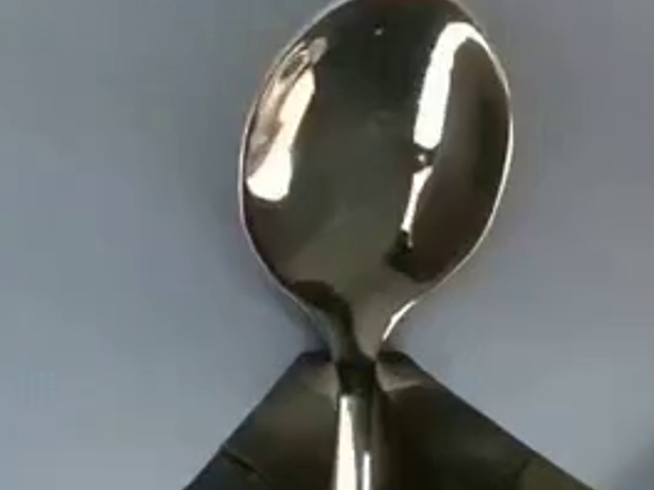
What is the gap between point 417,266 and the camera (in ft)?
0.330

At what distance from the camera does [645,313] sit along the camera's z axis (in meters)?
0.107

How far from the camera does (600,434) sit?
0.379 ft

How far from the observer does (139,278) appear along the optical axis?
10.7 cm

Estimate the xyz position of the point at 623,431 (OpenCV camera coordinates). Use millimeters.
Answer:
(42, 27, 115)

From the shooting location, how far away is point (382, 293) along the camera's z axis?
102mm

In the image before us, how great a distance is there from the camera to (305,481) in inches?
2.71

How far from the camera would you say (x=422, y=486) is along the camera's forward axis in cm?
7.8

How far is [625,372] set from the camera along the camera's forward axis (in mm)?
111

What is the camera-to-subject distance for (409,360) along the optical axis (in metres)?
0.106
